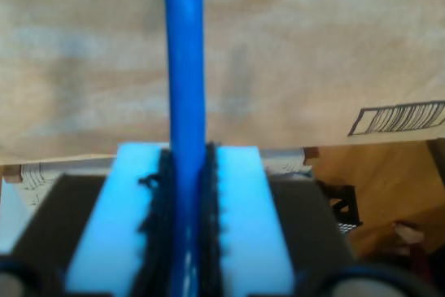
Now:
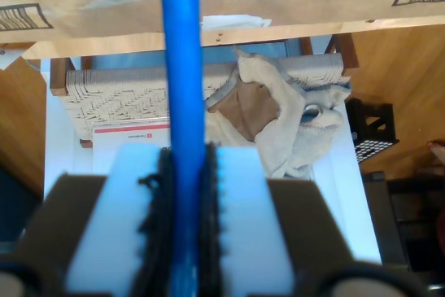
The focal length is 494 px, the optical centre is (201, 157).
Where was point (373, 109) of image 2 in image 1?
[335, 191]
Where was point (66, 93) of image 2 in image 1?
[20, 181]
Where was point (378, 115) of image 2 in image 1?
[340, 197]
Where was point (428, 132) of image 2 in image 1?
[390, 213]
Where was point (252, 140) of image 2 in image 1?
hidden
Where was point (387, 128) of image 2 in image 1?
[350, 209]
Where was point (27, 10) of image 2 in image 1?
out of view
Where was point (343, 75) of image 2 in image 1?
[305, 164]
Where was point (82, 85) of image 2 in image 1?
[38, 172]
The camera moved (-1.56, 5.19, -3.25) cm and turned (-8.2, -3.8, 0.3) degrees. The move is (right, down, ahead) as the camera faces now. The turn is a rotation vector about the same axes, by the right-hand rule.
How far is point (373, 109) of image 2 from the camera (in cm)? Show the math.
Same point in image 1: (335, 191)
Lens distortion: small
With the camera's turn undone = (335, 191) rotated by (8.2, 3.8, -0.3) degrees = (371, 119)
Parallax in y = 119 − 109 = 10 px
Pixels from centre = 119 − 157 = -38 px
Depth = (focal length × move down − pixels from centre × move ahead) / parallax = (494 × 5.19 − (-38) × (-3.25)) / 10 = (2563.86 − 123.5) / 10 = 2440.36 / 10 = 244.0 cm
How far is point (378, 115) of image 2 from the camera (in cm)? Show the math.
Same point in image 1: (340, 197)
Lens distortion: small
With the camera's turn undone = (340, 197) rotated by (8.2, 3.8, -0.3) degrees = (376, 125)
Parallax in y = 125 − 115 = 10 px
Pixels from centre = 125 − 157 = -32 px
Depth = (focal length × move down − pixels from centre × move ahead) / parallax = (494 × 5.19 − (-32) × (-3.25)) / 10 = (2563.86 − 104) / 10 = 2459.86 / 10 = 246.0 cm
